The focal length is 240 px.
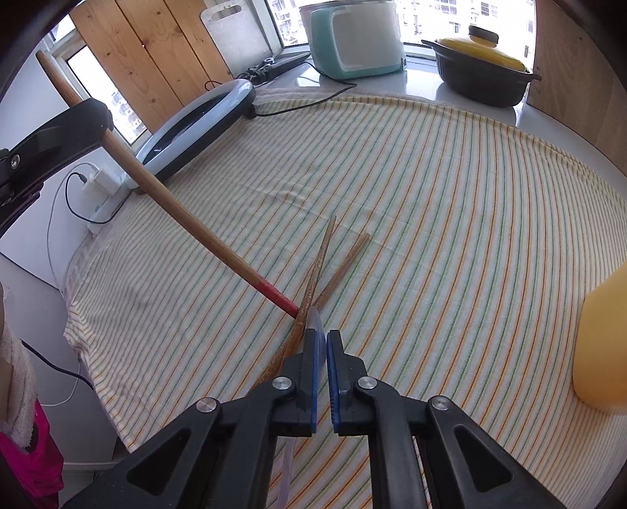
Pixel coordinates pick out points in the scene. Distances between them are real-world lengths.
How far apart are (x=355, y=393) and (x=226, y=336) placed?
0.114 meters

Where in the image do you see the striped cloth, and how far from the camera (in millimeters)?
[430, 235], 156 millimeters

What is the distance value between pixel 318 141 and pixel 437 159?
0.122m

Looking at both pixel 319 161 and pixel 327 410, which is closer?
pixel 327 410

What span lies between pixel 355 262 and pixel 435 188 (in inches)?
3.75

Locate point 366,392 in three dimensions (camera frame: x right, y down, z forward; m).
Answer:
(0.017, 0.041, 0.073)

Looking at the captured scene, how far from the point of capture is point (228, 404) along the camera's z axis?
69 mm

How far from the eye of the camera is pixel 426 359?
0.125 meters

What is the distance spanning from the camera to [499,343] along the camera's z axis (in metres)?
0.115

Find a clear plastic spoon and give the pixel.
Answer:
[314, 318]

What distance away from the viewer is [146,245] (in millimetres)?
221

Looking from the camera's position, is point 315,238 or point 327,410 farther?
point 315,238

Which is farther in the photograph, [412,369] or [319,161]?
[319,161]

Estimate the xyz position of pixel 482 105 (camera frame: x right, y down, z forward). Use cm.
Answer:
(24.1, -24.1, 22.1)

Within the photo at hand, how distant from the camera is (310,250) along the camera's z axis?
0.567 ft

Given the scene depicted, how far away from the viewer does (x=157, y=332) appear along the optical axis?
0.570 ft

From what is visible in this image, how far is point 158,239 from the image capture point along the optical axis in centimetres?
22.0

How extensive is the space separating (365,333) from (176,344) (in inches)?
5.75

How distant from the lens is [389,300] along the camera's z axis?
145 millimetres
